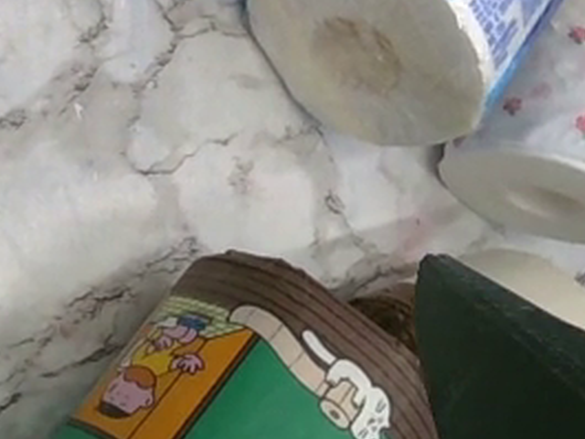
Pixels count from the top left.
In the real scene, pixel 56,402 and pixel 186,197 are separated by 10cm, point to point.
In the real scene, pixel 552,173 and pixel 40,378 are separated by 26cm, point to point.
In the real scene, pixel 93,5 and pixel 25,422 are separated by 16cm, point to point.
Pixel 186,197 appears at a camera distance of 36cm.
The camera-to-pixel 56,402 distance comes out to 32cm.
